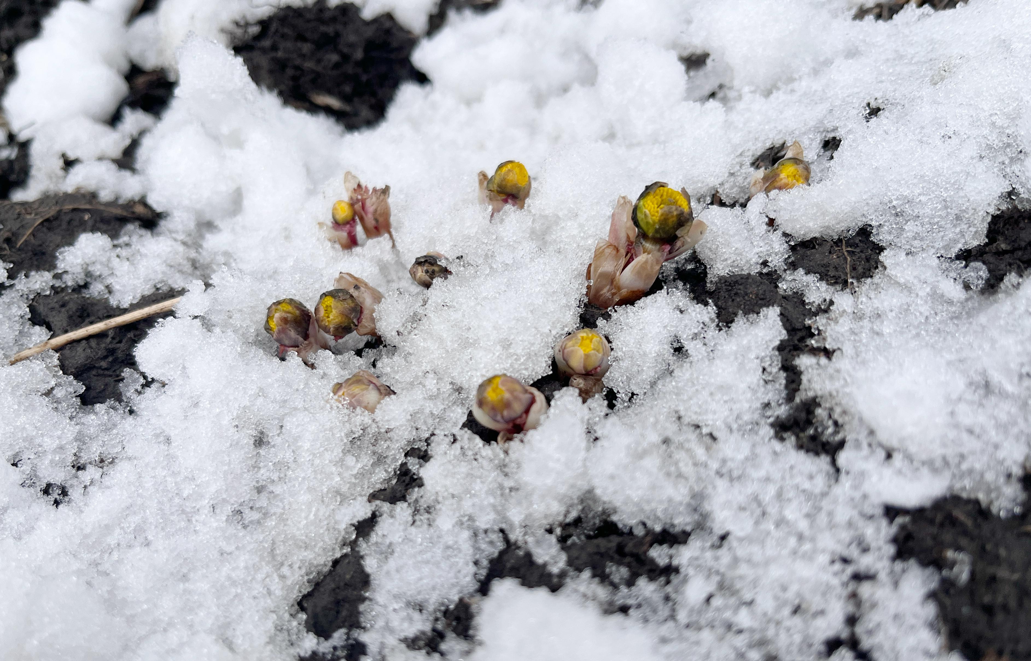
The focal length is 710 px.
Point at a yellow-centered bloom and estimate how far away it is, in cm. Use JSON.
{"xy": [507, 405], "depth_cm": 15.1}
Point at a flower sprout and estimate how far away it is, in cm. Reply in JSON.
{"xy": [641, 244], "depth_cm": 17.3}
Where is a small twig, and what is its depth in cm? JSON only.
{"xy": [96, 329], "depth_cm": 20.0}
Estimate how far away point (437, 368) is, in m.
0.174
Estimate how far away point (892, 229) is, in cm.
17.4
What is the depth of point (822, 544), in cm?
13.6
